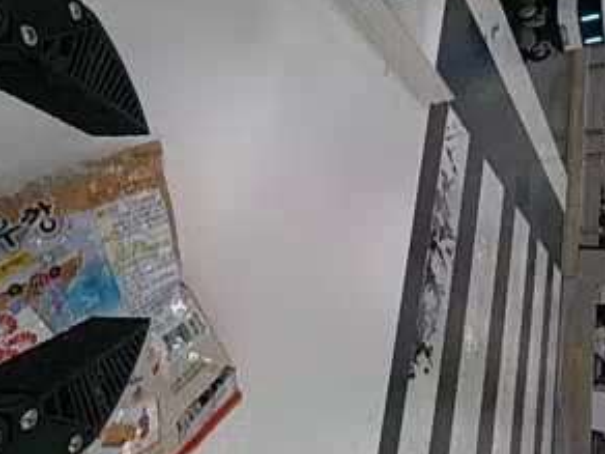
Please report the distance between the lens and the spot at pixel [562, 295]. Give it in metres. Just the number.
5.8

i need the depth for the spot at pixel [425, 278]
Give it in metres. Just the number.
2.5

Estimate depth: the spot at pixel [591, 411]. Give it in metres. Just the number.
6.6

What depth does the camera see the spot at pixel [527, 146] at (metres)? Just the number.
4.3

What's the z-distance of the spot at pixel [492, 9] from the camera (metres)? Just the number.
3.5

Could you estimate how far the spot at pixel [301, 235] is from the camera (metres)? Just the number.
0.5

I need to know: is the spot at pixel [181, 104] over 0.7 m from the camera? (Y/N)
N.

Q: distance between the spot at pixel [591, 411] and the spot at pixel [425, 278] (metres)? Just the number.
6.0

